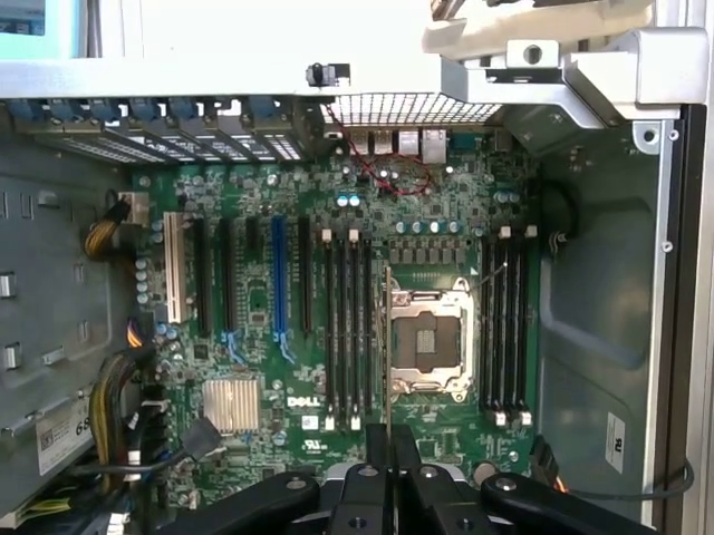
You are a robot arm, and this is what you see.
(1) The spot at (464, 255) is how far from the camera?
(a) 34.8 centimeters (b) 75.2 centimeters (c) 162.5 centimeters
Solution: (a)
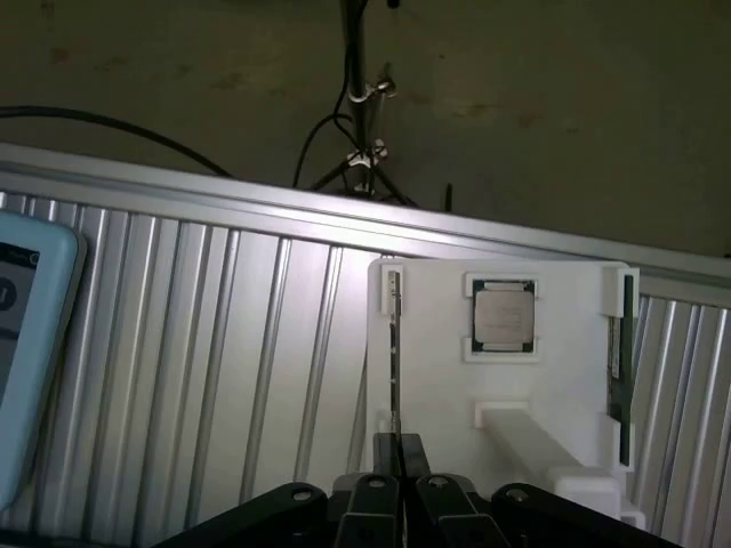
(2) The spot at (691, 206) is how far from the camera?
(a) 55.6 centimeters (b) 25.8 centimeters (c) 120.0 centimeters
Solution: (c)
